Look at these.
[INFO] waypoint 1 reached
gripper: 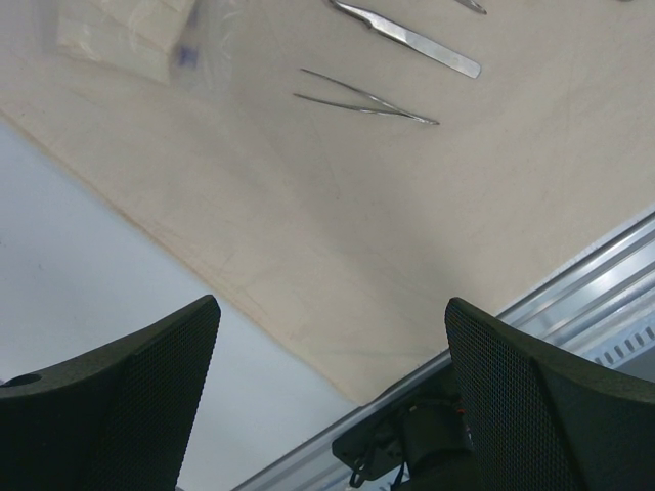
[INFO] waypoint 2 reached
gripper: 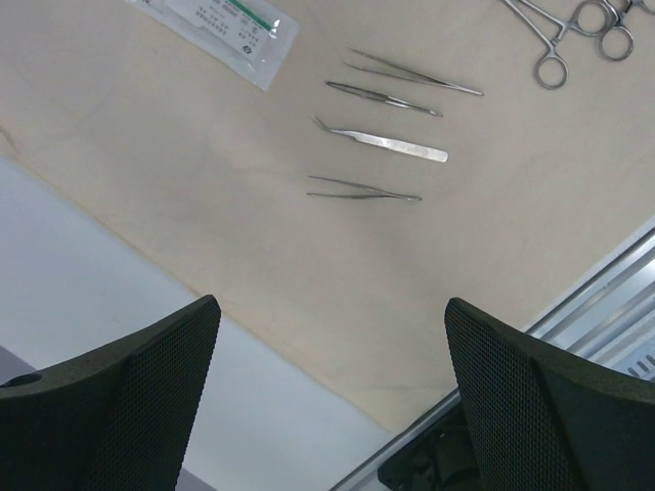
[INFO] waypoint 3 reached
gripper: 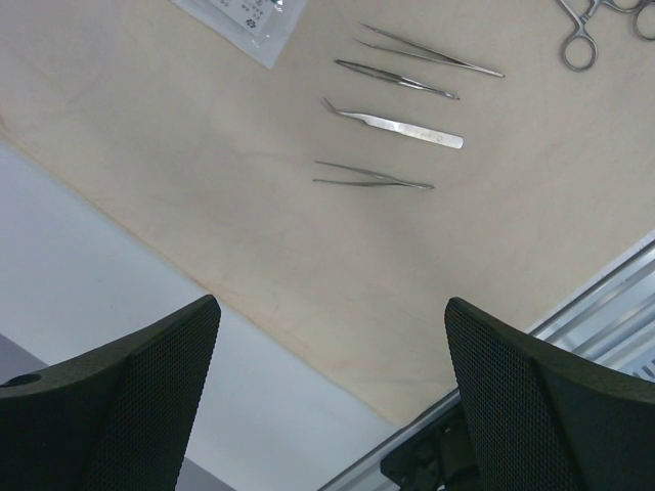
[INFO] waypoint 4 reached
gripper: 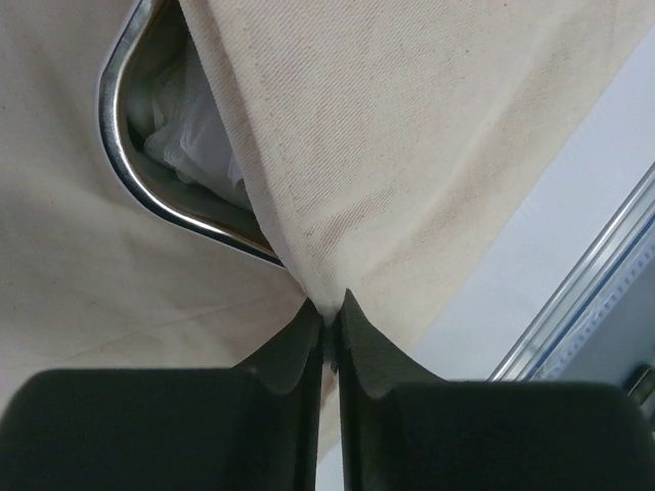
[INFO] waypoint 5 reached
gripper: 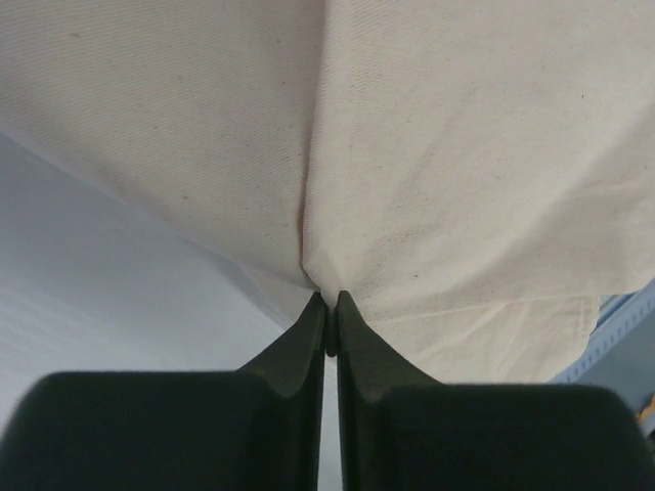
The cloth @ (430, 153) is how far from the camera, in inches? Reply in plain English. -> It's 6.7 in away.
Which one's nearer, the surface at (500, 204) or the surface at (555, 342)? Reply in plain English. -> The surface at (500, 204) sits closer.
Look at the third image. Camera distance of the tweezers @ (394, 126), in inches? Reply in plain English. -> The depth is 12.7 in.
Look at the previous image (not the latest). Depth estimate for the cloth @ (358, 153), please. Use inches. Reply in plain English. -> About 5.3 in.
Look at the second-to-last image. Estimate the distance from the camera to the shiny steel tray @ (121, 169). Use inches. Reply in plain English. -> That's 4.8 in.
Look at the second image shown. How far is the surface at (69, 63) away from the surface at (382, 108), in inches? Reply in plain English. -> Around 10.6 in.
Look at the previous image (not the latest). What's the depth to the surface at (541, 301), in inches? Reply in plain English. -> The camera is 13.8 in from the surface at (541, 301).
